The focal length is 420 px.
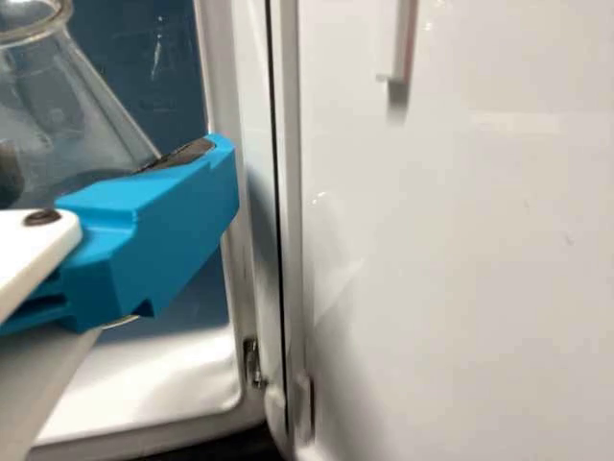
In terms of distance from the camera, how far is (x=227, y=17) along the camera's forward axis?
0.182m

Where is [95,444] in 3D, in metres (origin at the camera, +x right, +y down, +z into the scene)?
(-0.127, 0.129, 0.254)

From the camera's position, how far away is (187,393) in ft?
0.858

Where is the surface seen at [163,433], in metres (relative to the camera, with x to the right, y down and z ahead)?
(-0.088, 0.125, 0.258)

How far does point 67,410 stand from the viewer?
0.249 metres

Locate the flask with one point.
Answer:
(58, 106)

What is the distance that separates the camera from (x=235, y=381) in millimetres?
265

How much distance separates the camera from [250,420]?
0.868ft

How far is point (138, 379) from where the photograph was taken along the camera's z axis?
26.3 cm

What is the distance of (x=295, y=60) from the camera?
153mm

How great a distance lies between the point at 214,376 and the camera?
10.54 inches
